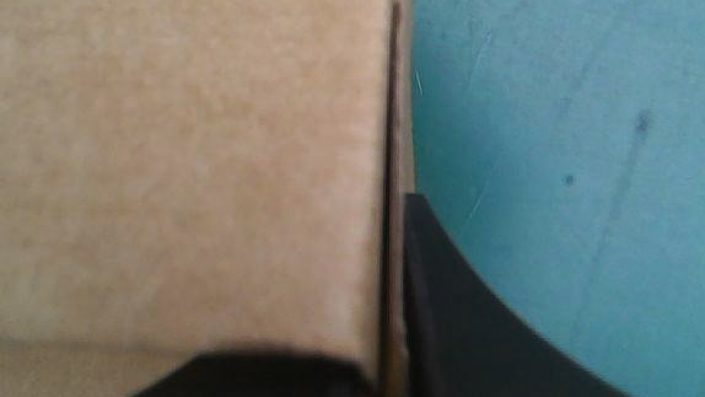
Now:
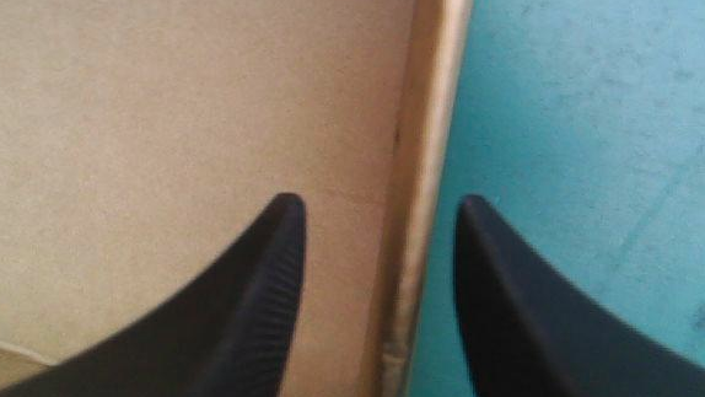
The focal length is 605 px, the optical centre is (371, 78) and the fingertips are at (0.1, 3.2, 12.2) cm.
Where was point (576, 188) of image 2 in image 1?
[547, 26]
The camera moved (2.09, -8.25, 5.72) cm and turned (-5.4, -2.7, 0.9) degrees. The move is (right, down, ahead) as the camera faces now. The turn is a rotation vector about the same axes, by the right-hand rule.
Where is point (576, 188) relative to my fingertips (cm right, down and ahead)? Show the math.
In image 1: (547, 26)
Lens distortion: small
Without the rotation = (547, 26) rotated by (5.4, 2.7, -0.9) degrees = (580, -36)
Shift in y = -36 - 188 = -224 px
Pixels from centre = -36 - 78 = -114 px
Depth = (focal length * move down - pixels from centre * move ahead) / shift = (605 * (-8.25) - (-114) * 5.72) / (-224) = (-4991.25 - (-652.08)) / (-224) = -4339.17 / (-224) = 19.4 cm
Right of the camera = (x - centre x) * depth / focal length = (576 - 371) * 19.4 / 605 = 6.6 cm
Down from the camera = (y - centre y) * depth / focal length = (188 - 78) * 19.4 / 605 = 3.5 cm
Offset = (right, down, depth) - fingertips = (6.6, 3.5, 19.4) - (0.1, 3.2, 12.2) = (6.5, 0.3, 7.2) cm
Is that point where the fingertips would close? no
